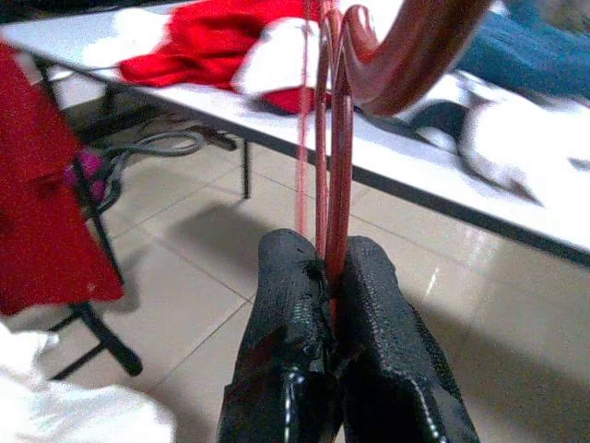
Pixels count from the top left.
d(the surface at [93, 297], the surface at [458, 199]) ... 79.5 centimeters
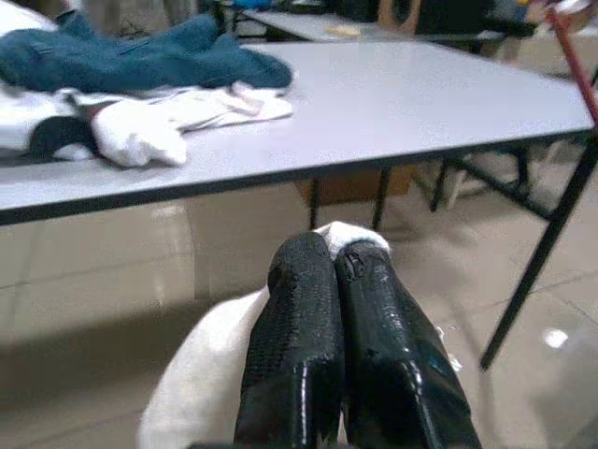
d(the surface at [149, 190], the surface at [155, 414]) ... 30.6 centimeters
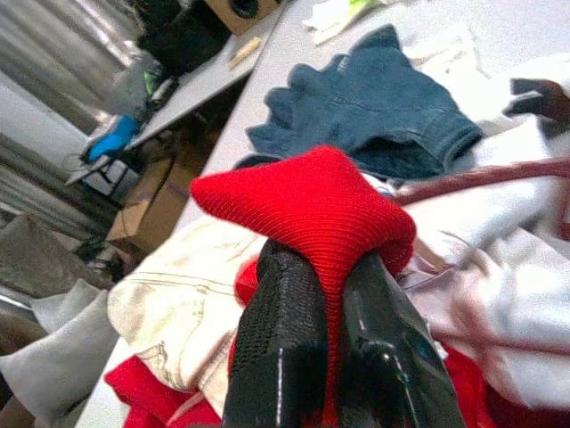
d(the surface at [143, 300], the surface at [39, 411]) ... 107.4 centimeters
